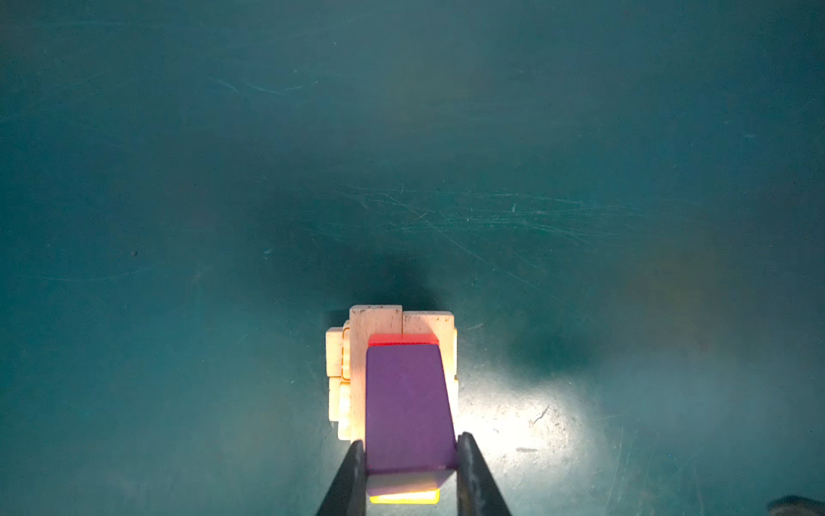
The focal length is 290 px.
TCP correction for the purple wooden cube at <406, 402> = right by 0.1 cm / up by 0.5 cm
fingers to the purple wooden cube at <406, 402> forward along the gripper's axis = 1.3 cm
